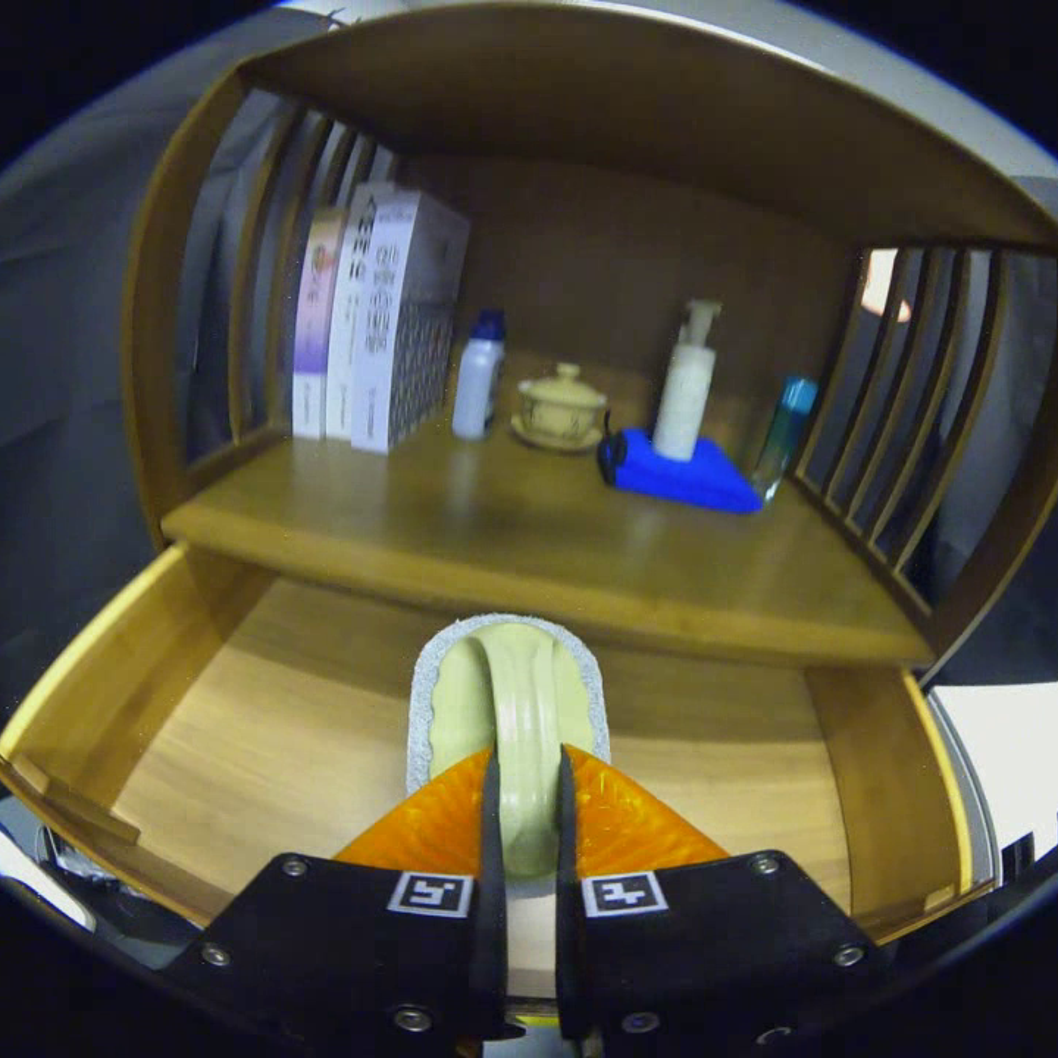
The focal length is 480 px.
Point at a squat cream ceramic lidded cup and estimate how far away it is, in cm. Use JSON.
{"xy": [562, 406], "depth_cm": 39.9}
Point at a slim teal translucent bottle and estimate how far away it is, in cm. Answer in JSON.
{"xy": [783, 429], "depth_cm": 41.5}
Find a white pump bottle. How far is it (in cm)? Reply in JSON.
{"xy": [686, 385], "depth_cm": 41.2}
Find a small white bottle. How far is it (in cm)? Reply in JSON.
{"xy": [476, 381], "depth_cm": 38.9}
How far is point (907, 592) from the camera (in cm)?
28.4
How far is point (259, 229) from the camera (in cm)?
21.7
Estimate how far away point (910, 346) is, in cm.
28.4
